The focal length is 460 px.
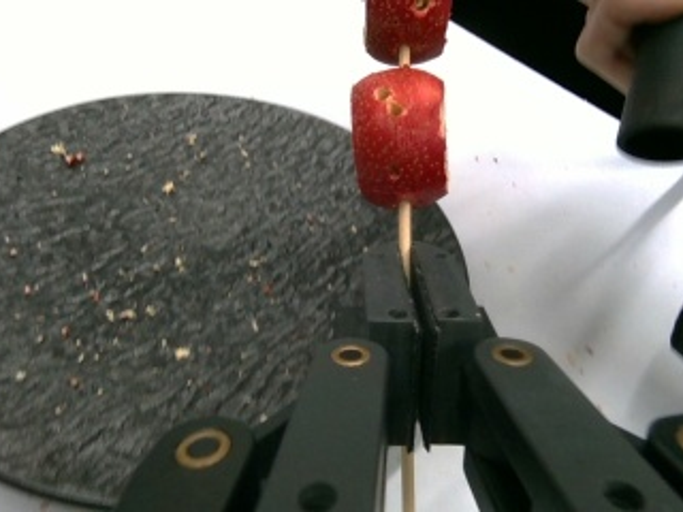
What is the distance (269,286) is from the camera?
189 mm

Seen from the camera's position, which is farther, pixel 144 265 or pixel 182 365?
pixel 144 265

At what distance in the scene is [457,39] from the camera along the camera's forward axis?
1.550ft

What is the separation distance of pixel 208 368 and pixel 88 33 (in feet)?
0.912

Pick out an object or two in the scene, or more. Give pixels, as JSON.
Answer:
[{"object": "skewer", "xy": [402, 229]}]

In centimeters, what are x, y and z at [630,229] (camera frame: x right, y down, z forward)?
(18.7, -1.7, 29.1)

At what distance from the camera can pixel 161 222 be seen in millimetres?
200

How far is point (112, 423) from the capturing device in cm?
13.4

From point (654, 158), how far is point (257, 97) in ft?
0.790

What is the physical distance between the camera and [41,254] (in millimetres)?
173

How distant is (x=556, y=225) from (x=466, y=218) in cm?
6.1

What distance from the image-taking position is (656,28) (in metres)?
0.134

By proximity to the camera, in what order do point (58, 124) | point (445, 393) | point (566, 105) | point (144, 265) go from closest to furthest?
point (445, 393) → point (144, 265) → point (58, 124) → point (566, 105)

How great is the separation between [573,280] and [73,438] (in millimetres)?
234

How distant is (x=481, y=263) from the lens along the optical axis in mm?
240

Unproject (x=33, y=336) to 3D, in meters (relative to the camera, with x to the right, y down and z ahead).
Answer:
(-0.098, 0.025, 0.149)

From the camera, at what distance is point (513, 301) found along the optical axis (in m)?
0.225
